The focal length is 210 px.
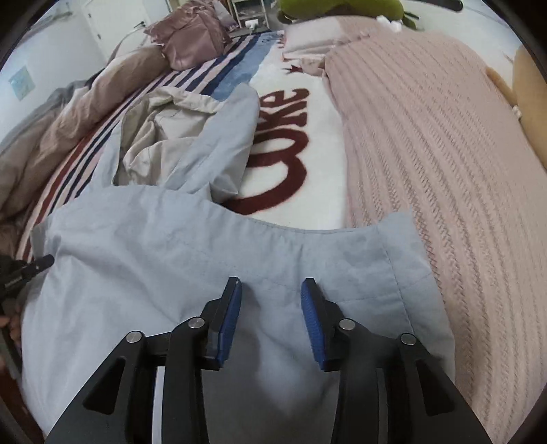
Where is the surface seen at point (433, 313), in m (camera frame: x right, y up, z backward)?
(0.085, -0.042, -0.077)

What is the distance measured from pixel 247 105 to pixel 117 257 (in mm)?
207

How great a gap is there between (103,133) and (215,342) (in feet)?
1.992

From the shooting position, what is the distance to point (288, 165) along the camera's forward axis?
0.195 metres

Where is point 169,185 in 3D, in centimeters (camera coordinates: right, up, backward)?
(-10.2, 4.9, -19.7)

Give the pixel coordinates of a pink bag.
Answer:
(191, 38)

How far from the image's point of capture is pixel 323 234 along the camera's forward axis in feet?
0.454

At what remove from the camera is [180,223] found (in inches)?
6.63

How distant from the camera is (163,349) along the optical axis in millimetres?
65

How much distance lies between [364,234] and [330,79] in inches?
9.66

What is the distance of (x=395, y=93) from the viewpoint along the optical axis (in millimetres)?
128

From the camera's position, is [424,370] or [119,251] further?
[119,251]

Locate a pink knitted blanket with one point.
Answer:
(444,154)

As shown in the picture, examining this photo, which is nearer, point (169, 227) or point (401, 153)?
point (401, 153)

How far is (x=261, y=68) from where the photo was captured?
0.352 meters

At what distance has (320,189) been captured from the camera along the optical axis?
0.172 meters

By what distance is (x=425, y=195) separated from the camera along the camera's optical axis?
0.094m

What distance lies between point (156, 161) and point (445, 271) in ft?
0.920

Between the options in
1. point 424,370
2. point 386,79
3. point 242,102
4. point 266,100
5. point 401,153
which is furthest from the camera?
point 266,100
